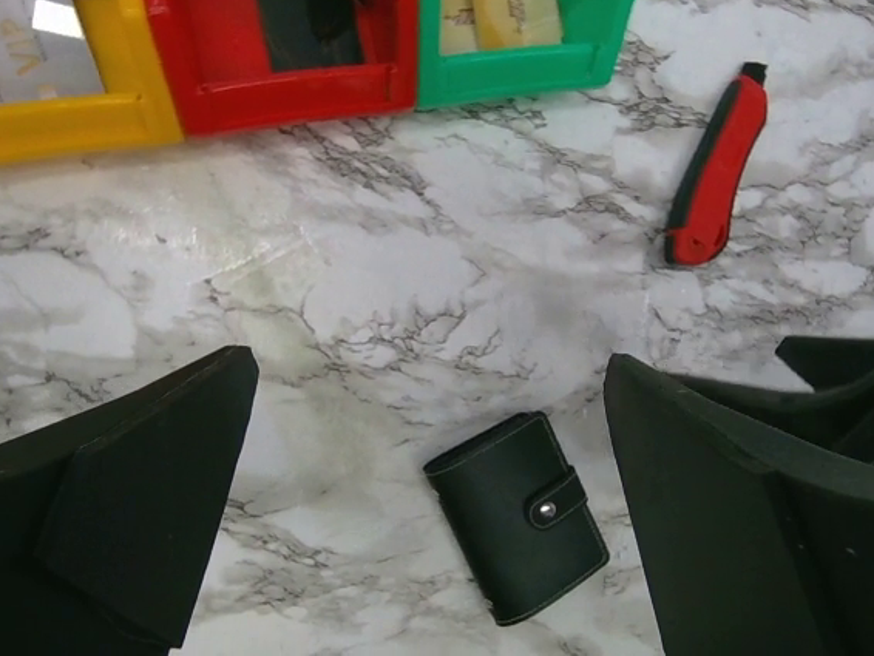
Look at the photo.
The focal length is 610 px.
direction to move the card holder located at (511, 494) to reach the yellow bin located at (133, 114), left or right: left
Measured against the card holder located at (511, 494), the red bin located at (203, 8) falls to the left in the image.
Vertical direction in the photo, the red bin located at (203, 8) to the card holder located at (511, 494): down.
